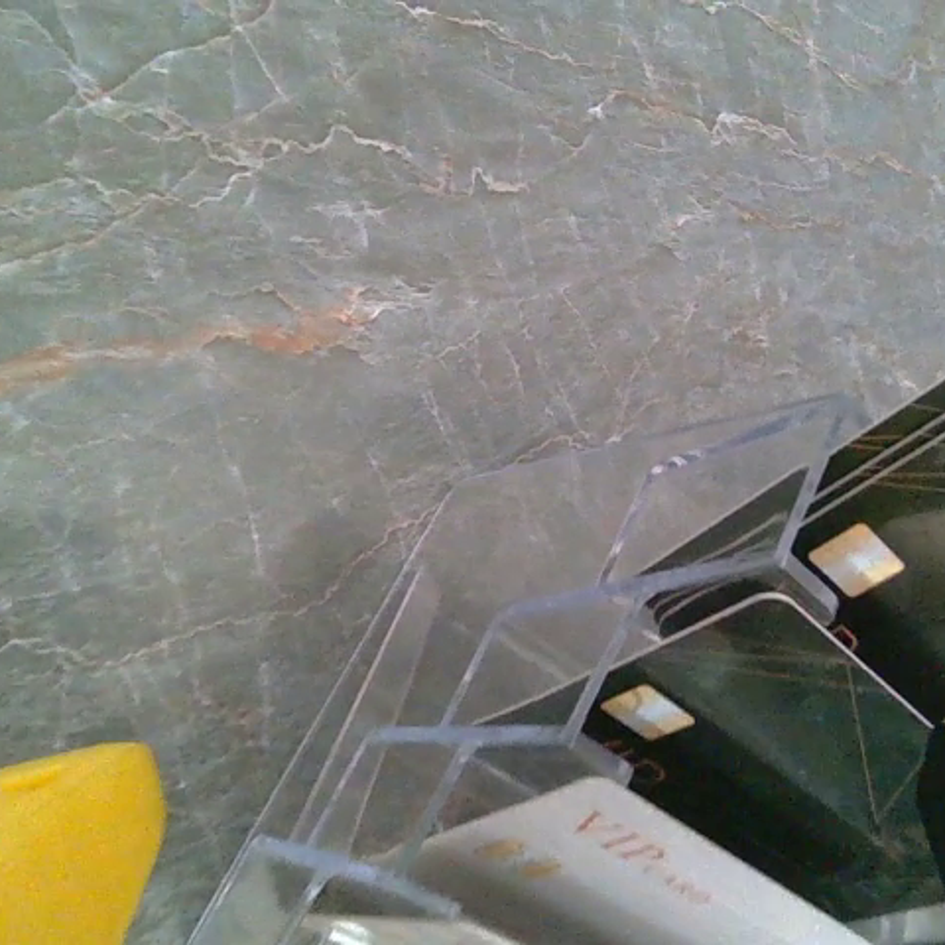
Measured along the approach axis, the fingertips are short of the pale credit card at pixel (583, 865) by 0.8 centimetres.
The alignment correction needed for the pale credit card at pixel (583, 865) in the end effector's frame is 0.7 centimetres right and 2.9 centimetres down.
